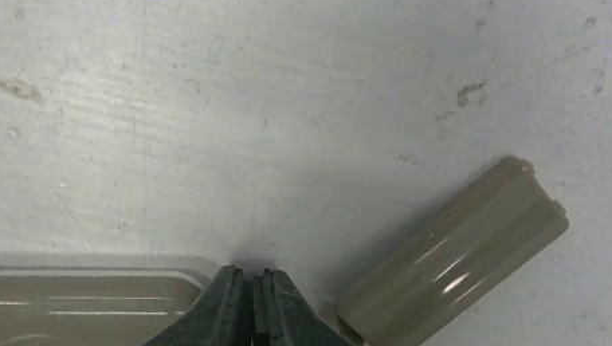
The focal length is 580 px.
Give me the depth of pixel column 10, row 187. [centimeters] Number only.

14.0

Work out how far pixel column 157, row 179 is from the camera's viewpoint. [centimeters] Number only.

13.9

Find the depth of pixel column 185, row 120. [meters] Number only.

0.135

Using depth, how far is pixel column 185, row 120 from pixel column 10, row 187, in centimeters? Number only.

4.9

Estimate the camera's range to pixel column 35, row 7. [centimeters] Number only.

12.6

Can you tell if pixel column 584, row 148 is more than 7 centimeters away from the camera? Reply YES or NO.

YES

